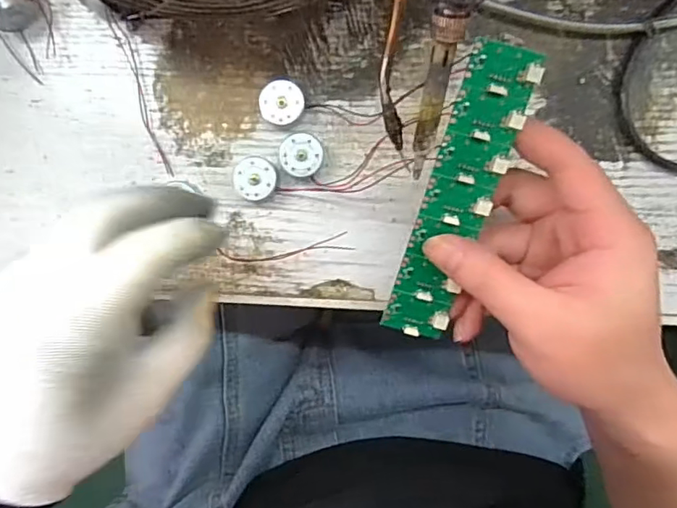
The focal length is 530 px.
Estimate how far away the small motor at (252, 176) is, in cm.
29.1
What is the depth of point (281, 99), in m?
0.279
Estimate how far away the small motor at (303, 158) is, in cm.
28.9
